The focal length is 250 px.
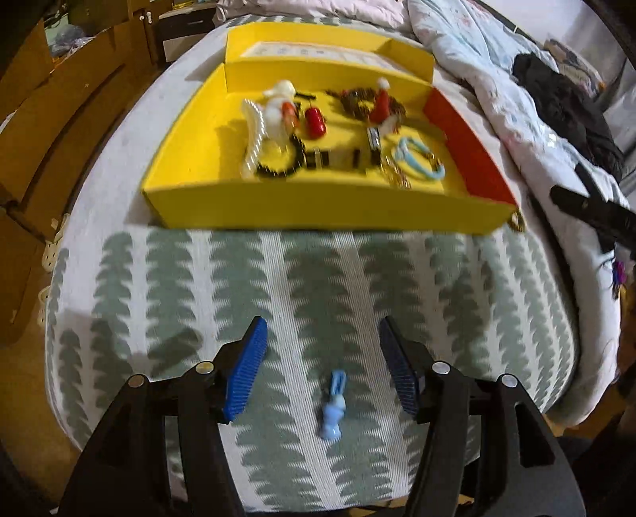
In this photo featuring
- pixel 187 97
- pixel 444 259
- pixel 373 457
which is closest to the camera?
pixel 373 457

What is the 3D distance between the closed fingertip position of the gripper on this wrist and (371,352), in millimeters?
78

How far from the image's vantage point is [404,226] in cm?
20.8

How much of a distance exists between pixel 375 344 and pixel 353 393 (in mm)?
43

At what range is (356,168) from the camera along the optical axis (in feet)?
0.770

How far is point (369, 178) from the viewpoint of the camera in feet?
0.760

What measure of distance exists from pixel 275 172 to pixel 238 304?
0.122 metres

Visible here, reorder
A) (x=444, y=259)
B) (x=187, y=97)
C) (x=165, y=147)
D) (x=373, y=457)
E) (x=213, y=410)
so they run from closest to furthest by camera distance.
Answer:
(x=213, y=410), (x=373, y=457), (x=165, y=147), (x=444, y=259), (x=187, y=97)

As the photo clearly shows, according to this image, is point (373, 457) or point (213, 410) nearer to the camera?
point (213, 410)

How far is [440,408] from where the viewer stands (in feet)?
0.187

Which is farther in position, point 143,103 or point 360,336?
point 143,103

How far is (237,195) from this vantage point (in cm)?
16.4

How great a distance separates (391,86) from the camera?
0.987ft

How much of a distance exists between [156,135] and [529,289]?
1.688ft

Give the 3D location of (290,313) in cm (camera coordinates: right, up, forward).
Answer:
(-2.3, -4.3, 18.8)

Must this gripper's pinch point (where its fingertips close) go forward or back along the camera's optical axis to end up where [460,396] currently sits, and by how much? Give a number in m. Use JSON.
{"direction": "back", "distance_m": 0.071}

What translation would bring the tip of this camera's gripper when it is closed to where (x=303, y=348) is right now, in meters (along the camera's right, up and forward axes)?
(-0.012, -0.034, 0.048)

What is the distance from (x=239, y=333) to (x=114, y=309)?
12.1 cm

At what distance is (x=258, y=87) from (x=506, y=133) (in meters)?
0.457

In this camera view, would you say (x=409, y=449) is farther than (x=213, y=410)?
Yes

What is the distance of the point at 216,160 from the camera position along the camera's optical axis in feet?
0.749

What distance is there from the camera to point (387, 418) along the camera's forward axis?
16.2cm

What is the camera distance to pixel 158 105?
26.9cm

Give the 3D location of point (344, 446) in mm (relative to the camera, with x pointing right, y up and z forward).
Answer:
(19, -145, 148)

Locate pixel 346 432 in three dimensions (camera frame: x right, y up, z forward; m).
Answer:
(0.021, -0.133, 0.154)

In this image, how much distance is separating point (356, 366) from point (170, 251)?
183 mm

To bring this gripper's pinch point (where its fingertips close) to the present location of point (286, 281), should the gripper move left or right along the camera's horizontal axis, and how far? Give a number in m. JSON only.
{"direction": "left", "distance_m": 0.026}
